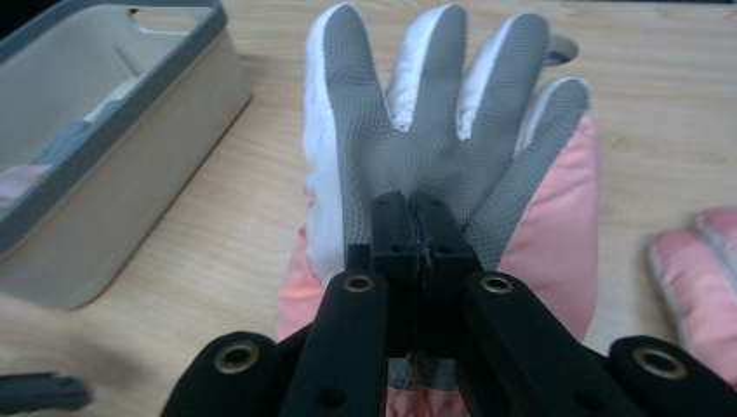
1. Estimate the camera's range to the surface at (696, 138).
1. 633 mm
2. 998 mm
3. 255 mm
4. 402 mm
3
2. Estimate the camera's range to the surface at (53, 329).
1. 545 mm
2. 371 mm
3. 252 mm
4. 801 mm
3
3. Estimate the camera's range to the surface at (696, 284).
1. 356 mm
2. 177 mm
2
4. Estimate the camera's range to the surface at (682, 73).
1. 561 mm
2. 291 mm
2
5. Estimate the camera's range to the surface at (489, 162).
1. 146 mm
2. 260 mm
1
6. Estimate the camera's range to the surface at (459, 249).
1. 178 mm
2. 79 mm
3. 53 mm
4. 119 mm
2
